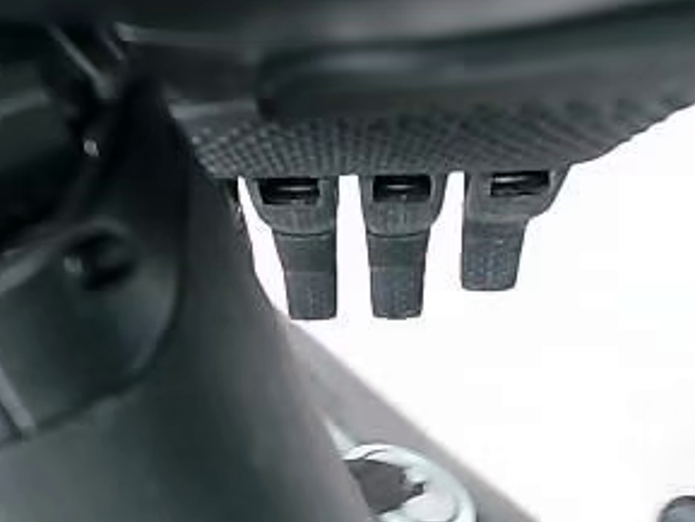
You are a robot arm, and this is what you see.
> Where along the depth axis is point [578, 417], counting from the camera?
about 25.5 inches
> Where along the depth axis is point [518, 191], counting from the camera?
about 6.0 inches
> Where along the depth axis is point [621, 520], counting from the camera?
about 24.8 inches
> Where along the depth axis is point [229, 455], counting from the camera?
about 2.6 inches
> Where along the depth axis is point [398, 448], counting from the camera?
about 27.8 inches
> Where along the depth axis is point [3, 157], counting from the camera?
about 2.2 inches
